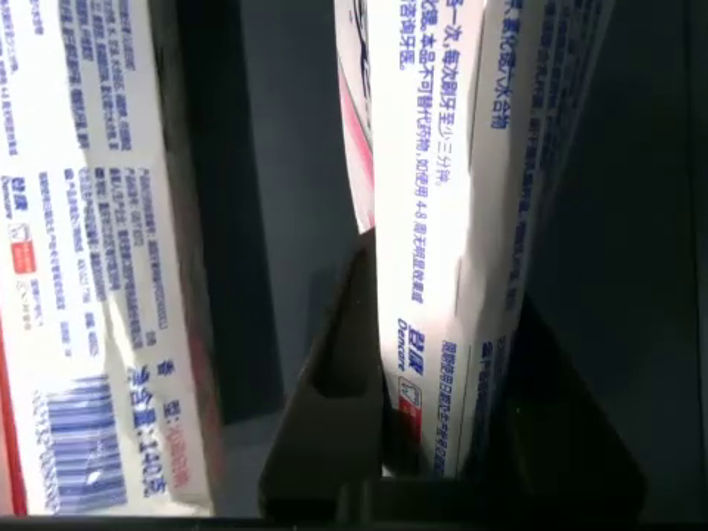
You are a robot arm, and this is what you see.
- Give the depth of the point at (49,455) relative to the camera. Measure in cm. No need to be exact.
- 12 centimeters
- Give the depth of the point at (34,429) relative to the camera. Measure in cm. No need to be exact.
- 12 centimeters
- Give the depth of the point at (16,43) relative to the camera. Measure in cm. No need to be exact.
- 11 centimeters
- Give the depth of the point at (173,93) relative to the camera. Measure in cm. No need to be exact.
- 15 centimeters
- Give the depth of the point at (278,211) relative to the camera. Measure in cm. No need to be exact.
- 19 centimeters
- Give the depth of the point at (660,486) relative to the camera. Measure in cm. No need to be exact.
- 23 centimeters
